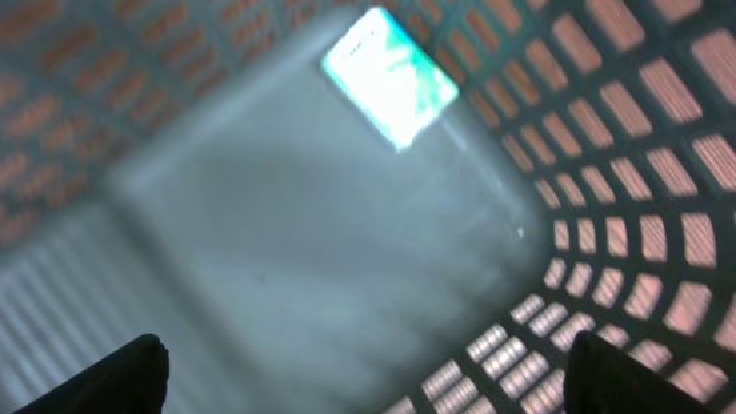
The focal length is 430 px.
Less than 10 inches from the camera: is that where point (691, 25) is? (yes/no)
yes
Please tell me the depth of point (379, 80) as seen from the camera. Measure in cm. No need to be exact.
27 centimeters
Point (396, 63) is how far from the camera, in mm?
274 millimeters
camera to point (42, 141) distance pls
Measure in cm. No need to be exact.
20 centimeters
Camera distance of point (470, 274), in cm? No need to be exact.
30 centimeters
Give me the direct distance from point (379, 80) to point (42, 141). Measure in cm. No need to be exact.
19 centimeters
